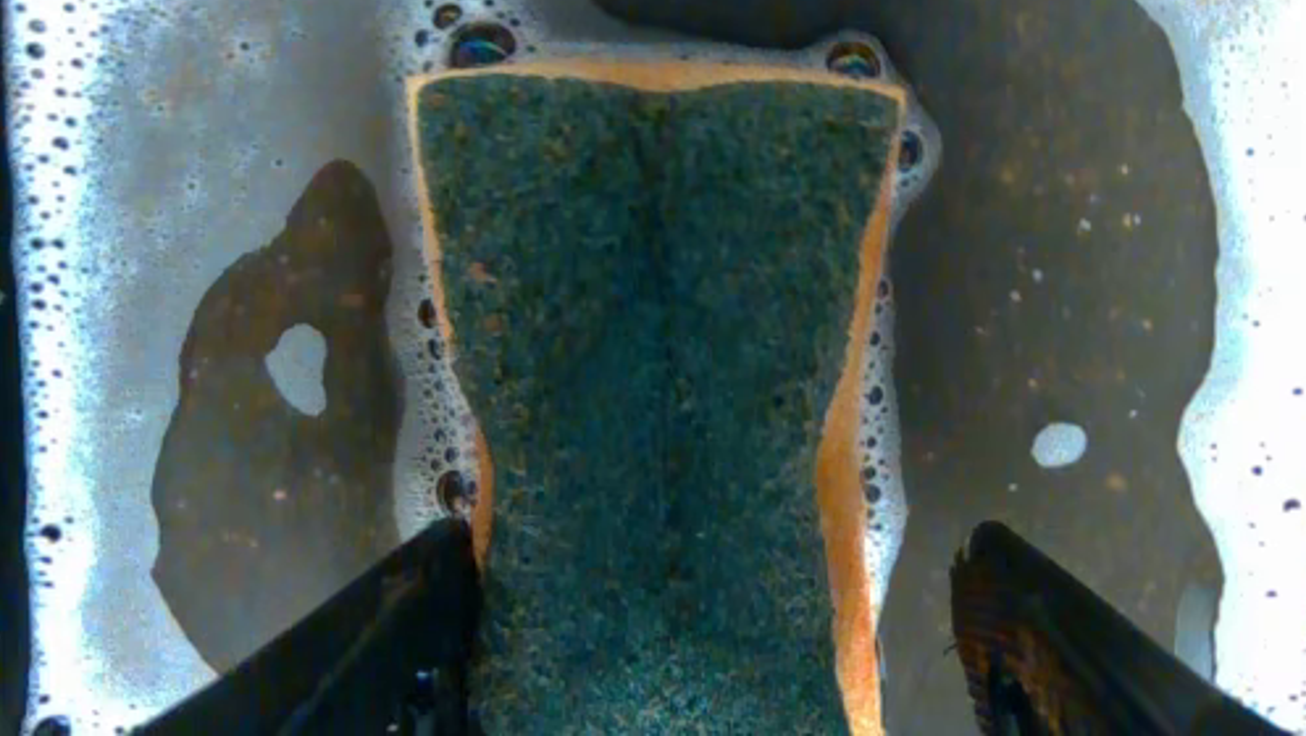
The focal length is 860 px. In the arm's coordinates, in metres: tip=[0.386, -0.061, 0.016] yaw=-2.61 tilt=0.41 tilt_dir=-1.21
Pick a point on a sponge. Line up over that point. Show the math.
Sponge: at (655, 195)
Going straight down, the gripper lands at: (712, 565)
Gap right in the image ≈ -0.007 m
Gap up in the image ≈ 0.041 m
Image right, in the arm's axes = (cos(yaw), sin(yaw)) = (cos(-2.61), sin(-2.61)) = (-0.862, -0.507)
Image up, in the arm's axes = (-sin(yaw), cos(yaw)) = (0.507, -0.862)
Move = gap right × image right + gap up × image up = -0.007 × (-0.862, -0.507) + 0.041 × (0.507, -0.862) = (0.027, -0.032) m
Goal = tip + move = (0.386, -0.061) + (0.027, -0.032) = (0.413, -0.093) m
Distance to move = √(0.027² + (-0.032)²) = 0.042 m
Lined up already (within 0.02 m)? 0.042 ≥ 0.02, so no
